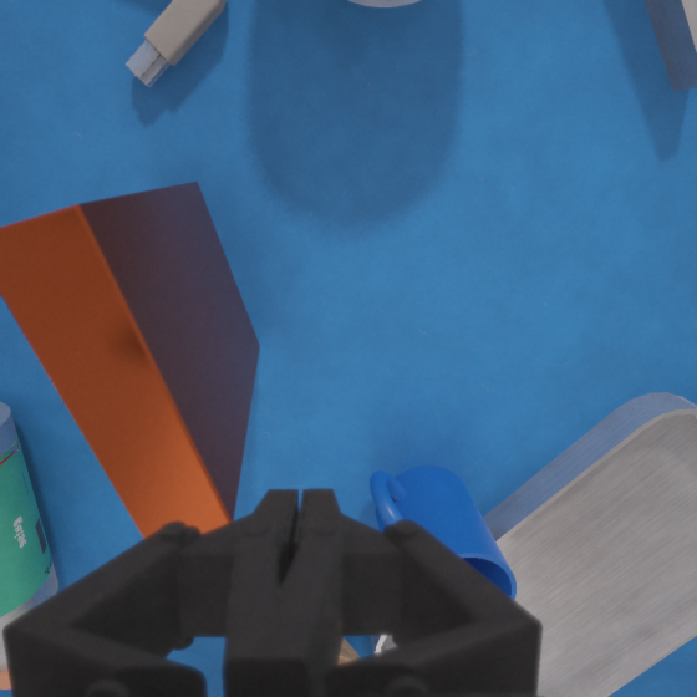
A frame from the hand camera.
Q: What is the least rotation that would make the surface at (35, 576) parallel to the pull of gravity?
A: 14 degrees
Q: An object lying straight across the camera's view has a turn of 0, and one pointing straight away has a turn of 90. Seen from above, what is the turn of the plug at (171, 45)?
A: 43 degrees
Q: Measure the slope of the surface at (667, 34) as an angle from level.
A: 90 degrees
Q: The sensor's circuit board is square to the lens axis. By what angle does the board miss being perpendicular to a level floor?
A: 68 degrees
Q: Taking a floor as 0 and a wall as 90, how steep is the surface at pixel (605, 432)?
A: 90 degrees
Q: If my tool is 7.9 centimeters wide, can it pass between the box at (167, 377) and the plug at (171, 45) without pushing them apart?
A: no
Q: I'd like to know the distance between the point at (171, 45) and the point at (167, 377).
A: 17.1 centimeters
